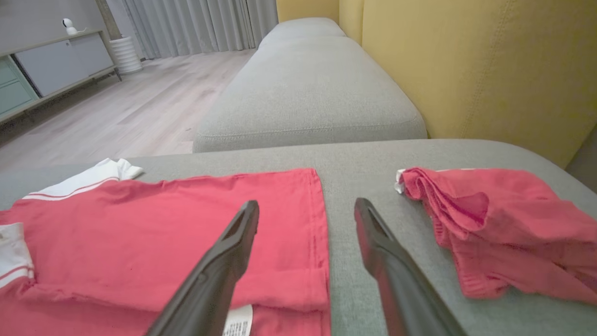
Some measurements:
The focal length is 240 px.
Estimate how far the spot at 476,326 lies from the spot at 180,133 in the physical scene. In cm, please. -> 149.7 centimeters
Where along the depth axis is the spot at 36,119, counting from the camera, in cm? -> 192.7 centimeters
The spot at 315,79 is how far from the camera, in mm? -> 684 millimeters
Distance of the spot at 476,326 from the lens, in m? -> 0.153 meters
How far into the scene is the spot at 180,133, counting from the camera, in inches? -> 54.5 inches
